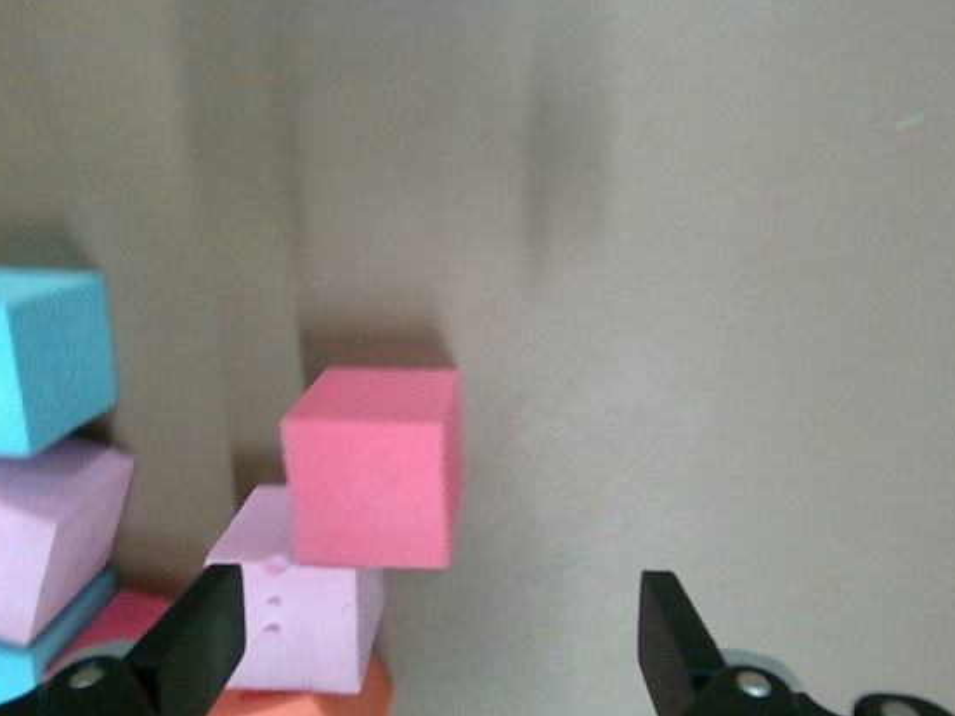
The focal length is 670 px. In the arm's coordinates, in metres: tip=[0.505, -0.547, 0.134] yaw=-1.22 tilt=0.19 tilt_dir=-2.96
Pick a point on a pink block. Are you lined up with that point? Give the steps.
Pink block: pixel (19, 529)
Spot straight below the gripper: (472, 404)
Gap right in the image: about -0.174 m
Gap up in the image: about -0.031 m
Image right, in the arm's axes = (cos(yaw), sin(yaw)) = (cos(-1.22), sin(-1.22)) = (0.344, -0.939)
Image up, in the arm's axes = (-sin(yaw), cos(yaw)) = (0.939, 0.344)
Move = gap right * image right + gap up * image up = -0.174 * (0.344, -0.939) + (-0.031) * (0.939, 0.344) = (-0.089, 0.153) m
Target = tip + move = (0.505, -0.547) + (-0.089, 0.153) = (0.416, -0.394) m
Length of the move = sqrt((-0.089)^2 + 0.153^2) = 0.177 m
Lined up (within 0.02 m)? 0.177 >= 0.02, so no
